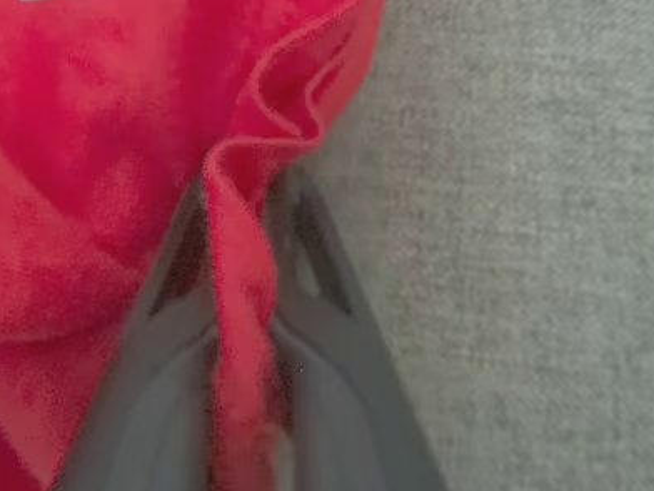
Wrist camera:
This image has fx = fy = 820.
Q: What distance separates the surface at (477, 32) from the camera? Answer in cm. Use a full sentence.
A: The surface at (477, 32) lies at roughly 10.9 cm from the camera.
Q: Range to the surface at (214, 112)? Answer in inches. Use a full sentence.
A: The surface at (214, 112) is at a depth of 4.2 in.
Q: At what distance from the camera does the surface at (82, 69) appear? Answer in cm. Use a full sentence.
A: Along the camera's viewing axis, the surface at (82, 69) is 10.5 cm out.
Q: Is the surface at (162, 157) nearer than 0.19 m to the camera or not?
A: Yep.
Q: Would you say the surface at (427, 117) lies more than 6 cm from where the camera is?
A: Yep.
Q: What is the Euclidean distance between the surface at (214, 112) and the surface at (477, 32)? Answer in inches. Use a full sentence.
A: From the surface at (214, 112) to the surface at (477, 32) it is 1.5 in.
